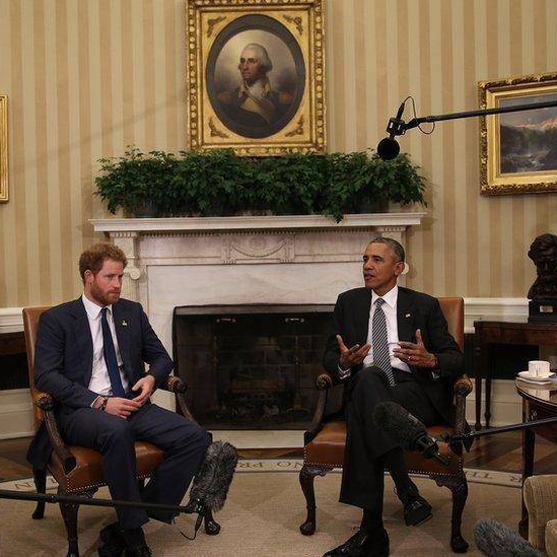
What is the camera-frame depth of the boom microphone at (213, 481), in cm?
334.0
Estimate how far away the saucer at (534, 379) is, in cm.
340.9
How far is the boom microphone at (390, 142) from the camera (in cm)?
297.1
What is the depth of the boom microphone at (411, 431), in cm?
158.1
